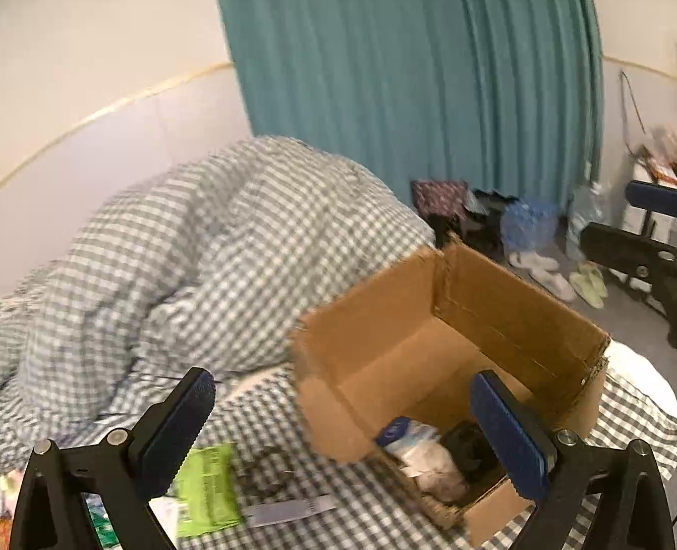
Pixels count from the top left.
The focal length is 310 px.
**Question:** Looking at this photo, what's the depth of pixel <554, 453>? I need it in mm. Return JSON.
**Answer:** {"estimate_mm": 57}

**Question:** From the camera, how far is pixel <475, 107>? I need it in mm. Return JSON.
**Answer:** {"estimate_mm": 1822}

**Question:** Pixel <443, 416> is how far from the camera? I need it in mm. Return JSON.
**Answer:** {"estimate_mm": 372}

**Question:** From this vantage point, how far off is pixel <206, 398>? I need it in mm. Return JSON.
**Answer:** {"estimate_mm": 100}

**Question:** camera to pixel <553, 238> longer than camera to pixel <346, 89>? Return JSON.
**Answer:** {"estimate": true}

